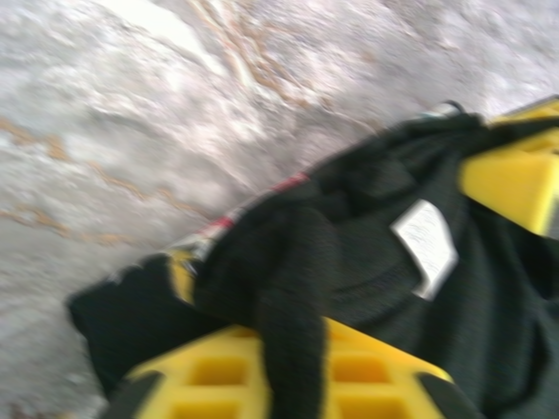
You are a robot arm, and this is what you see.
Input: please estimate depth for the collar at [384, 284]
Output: It's about 104 millimetres away.
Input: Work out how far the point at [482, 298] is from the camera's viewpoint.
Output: The camera is 128 millimetres from the point at [482, 298].
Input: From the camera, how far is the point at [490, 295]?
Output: 136 millimetres.
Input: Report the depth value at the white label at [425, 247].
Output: Roughly 114 millimetres.
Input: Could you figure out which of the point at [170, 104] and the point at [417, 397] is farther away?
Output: Probably the point at [170, 104].
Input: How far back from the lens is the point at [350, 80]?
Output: It's about 176 millimetres away.
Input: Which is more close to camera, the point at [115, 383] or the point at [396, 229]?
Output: The point at [115, 383] is in front.
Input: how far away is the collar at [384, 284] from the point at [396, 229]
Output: Roughly 19 millimetres in a straight line.
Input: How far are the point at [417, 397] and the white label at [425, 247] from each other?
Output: It comes to 66 millimetres.
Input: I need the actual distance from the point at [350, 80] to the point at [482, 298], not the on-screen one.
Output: Straight line: 118 millimetres.
